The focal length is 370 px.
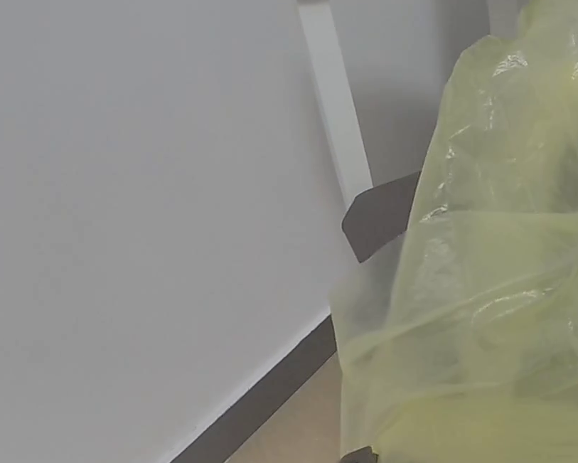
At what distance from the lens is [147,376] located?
51.0 centimetres

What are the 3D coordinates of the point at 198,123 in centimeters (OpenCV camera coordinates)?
(-12.0, -14.0, 48.3)

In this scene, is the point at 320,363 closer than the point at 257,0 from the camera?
No

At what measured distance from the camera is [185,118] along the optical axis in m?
0.472

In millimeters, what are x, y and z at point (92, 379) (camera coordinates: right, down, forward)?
(-272, 189, 460)

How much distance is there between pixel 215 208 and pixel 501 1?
0.487 m

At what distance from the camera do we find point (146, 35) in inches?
16.38

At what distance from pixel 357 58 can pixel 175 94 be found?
0.993 feet

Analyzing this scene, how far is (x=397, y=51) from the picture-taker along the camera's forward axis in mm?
620

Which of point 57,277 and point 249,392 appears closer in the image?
point 57,277

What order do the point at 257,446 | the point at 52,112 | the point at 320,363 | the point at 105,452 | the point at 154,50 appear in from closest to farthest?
the point at 52,112, the point at 154,50, the point at 105,452, the point at 257,446, the point at 320,363

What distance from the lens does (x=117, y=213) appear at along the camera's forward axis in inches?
17.72

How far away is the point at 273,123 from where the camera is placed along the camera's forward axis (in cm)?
54.4

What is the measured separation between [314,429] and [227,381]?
0.178 metres

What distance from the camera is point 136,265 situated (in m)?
0.477

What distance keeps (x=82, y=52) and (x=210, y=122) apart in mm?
179

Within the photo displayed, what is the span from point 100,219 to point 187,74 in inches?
8.03

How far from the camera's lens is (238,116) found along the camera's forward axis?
1.678 feet

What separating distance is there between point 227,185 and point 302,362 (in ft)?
1.205

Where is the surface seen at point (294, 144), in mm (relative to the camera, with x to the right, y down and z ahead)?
(6, -135, 573)

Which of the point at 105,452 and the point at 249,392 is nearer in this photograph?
the point at 105,452

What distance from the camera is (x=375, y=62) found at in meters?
0.602

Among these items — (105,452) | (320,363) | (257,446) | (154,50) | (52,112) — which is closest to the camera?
(52,112)
